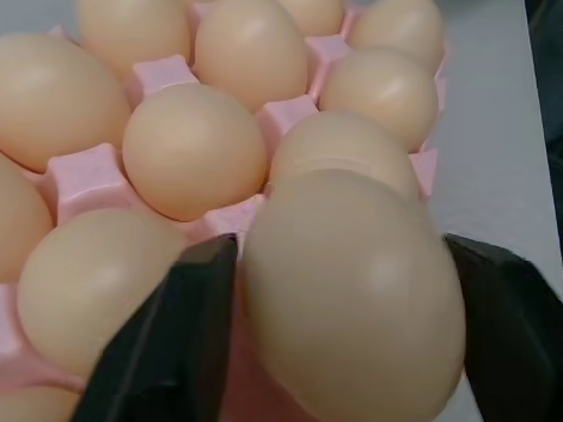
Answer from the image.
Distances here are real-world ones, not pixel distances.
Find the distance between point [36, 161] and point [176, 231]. 46 mm
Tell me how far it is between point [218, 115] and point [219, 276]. 52 mm
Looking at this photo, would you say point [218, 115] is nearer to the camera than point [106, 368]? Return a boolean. false
